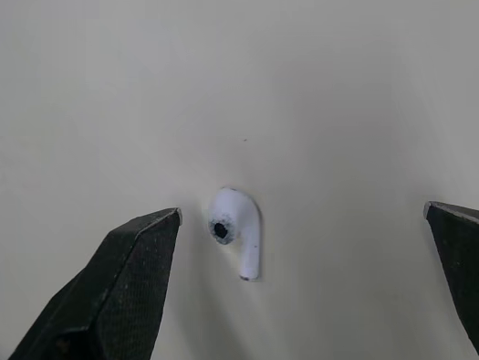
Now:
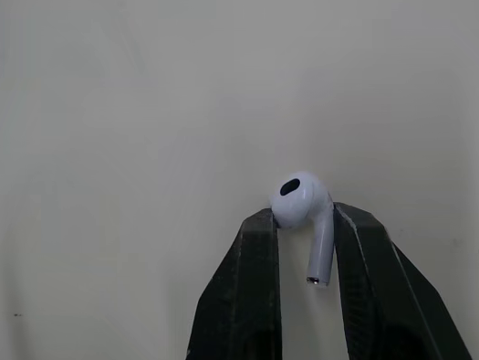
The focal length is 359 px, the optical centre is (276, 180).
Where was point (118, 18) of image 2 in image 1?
out of view
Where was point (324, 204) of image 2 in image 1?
moved
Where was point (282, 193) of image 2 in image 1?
moved
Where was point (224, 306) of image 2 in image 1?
on the gripper
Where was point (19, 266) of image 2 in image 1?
out of view
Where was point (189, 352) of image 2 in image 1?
on the gripper
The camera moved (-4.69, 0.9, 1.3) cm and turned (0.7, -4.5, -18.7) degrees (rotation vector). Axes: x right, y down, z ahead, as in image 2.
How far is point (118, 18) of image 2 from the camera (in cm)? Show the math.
Match in image 1: out of view, so can't triangulate
Depth by eye ~ 11.2 cm
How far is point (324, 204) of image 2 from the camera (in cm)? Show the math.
Match in image 1: it moved, so can't triangulate
Depth by eye ~ 9.8 cm
